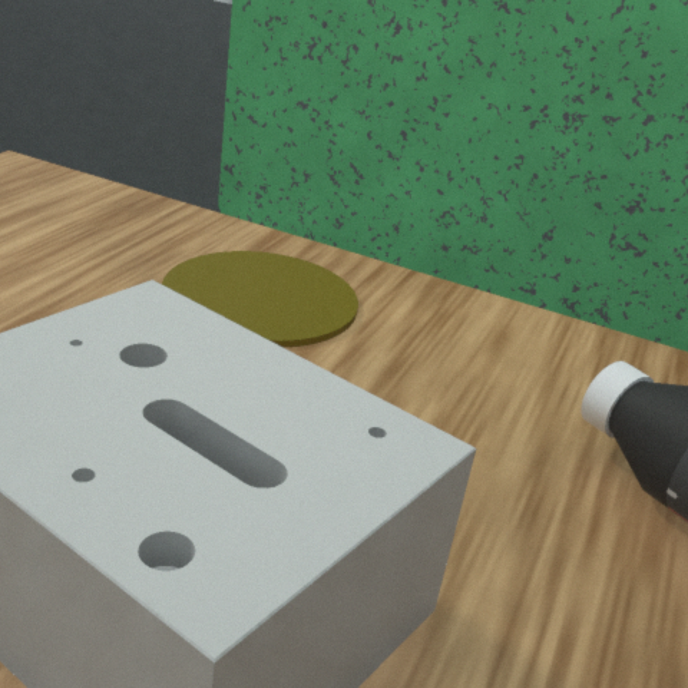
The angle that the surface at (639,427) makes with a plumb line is 17 deg.
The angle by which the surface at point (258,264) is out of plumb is 90 deg.
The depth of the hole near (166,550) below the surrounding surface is 1 centimetre.
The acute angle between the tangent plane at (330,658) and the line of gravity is 0 deg.
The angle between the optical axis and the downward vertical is 61 deg.
